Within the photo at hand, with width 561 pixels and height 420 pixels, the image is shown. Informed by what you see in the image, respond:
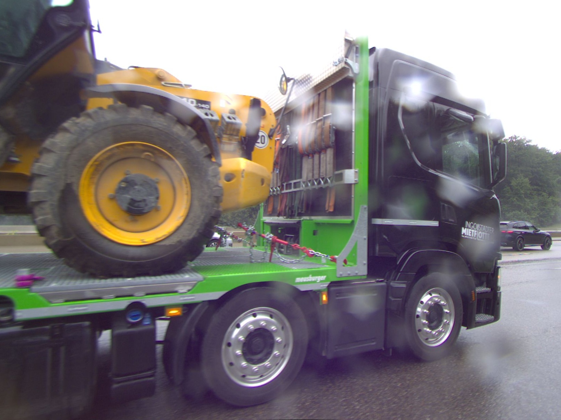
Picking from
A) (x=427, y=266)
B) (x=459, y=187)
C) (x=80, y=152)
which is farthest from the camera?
(x=427, y=266)

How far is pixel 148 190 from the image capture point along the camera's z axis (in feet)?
8.28

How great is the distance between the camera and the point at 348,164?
9.86ft

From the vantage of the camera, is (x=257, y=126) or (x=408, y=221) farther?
(x=257, y=126)

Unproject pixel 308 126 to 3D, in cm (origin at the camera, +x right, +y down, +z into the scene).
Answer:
(27, -77, 330)

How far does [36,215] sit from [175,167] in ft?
2.87

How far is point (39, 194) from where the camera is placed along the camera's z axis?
2.31 m

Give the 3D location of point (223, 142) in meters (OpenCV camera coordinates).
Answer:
(-0.55, -0.64, 3.46)

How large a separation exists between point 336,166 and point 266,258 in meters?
1.11

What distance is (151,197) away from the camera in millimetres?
2535

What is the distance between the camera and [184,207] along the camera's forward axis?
2.70m

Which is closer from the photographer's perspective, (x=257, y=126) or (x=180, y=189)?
(x=180, y=189)

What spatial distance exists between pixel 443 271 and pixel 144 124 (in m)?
3.20

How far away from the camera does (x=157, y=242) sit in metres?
2.50

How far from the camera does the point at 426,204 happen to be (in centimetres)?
343

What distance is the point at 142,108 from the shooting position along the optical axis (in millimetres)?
2824

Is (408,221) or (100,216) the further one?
(408,221)

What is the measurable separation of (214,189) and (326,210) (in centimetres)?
106

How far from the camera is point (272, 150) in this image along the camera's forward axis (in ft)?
13.6

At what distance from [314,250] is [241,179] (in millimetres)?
982

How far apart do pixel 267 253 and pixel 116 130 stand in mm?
1972

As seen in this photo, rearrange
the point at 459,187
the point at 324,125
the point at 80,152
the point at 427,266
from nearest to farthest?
the point at 80,152 < the point at 324,125 < the point at 459,187 < the point at 427,266

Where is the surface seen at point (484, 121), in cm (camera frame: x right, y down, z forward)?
(220, -92, 359)
